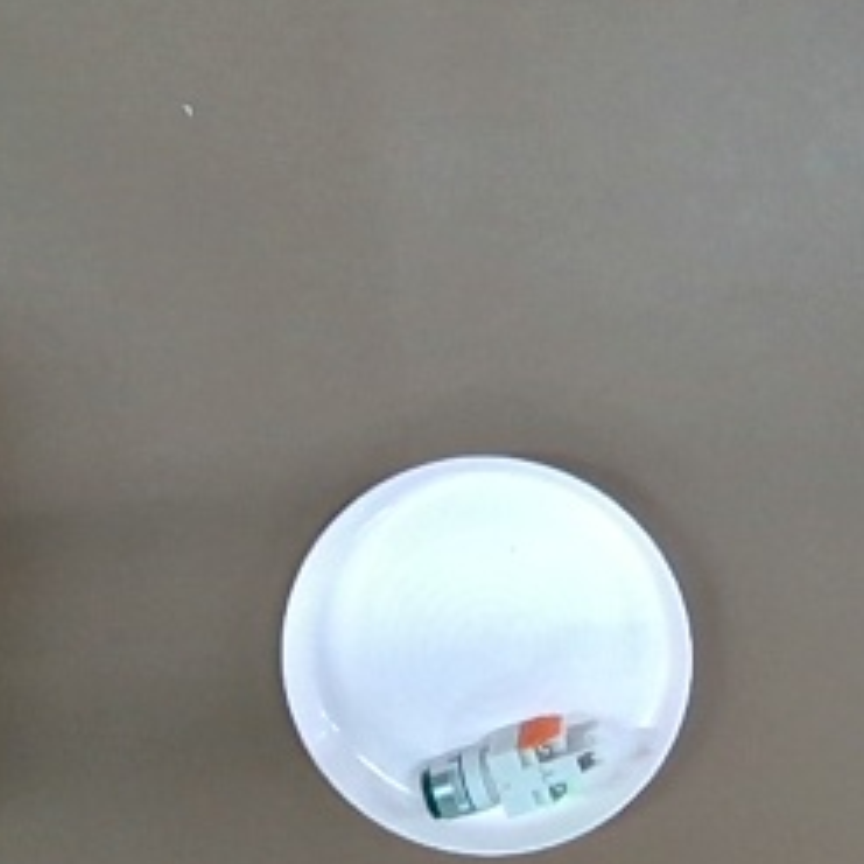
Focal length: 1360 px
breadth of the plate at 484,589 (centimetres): 18
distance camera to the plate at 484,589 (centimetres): 62
